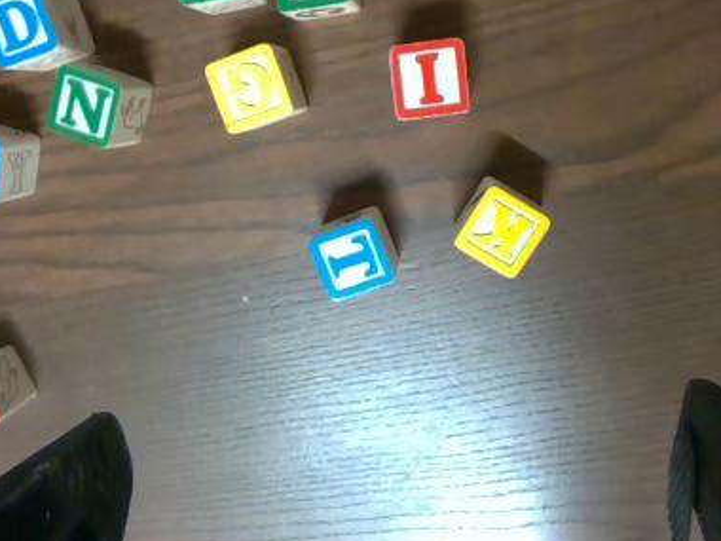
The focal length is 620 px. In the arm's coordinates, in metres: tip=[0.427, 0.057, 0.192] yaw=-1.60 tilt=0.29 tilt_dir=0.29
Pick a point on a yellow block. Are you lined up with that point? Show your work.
Yellow block: pixel (505, 228)
Where the gripper would land: (424, 232)
Gap right in the image ≈ 0.035 m
Gap up in the image ≈ 0.007 m
Image right, in the arm's axes = (cos(yaw), sin(yaw)) = (cos(-1.60), sin(-1.60)) = (-0.029, -1.000)
Image up, in the arm's axes = (-sin(yaw), cos(yaw)) = (1.000, -0.029)
Move = gap right × image right + gap up × image up = 0.035 × (-0.029, -1.000) + 0.007 × (1.000, -0.029) = (0.006, -0.035) m
Goal = tip + move = (0.427, 0.057) + (0.006, -0.035) = (0.433, 0.022) m
Length of the move = √(0.006² + (-0.035)²) = 0.036 m
Lined up (within 0.02 m)? 0.036 ≥ 0.02, so no
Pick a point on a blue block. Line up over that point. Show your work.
Blue block: pixel (353, 261)
Where the gripper would land: (424, 232)
Gap right in the image ≈ -0.030 m
Gap up in the image ≈ -0.009 m
Image right, in the arm's axes = (cos(yaw), sin(yaw)) = (cos(-1.60), sin(-1.60)) = (-0.029, -1.000)
Image up, in the arm's axes = (-sin(yaw), cos(yaw)) = (1.000, -0.029)
Move = gap right × image right + gap up × image up = -0.030 × (-0.029, -1.000) + (-0.009) × (1.000, -0.029) = (-0.008, 0.030) m
Goal = tip + move = (0.427, 0.057) + (-0.008, 0.030) = (0.419, 0.087) m
Length of the move = √((-0.008)² + 0.030²) = 0.031 m
Lined up already (within 0.02 m)? 0.031 ≥ 0.02, so no
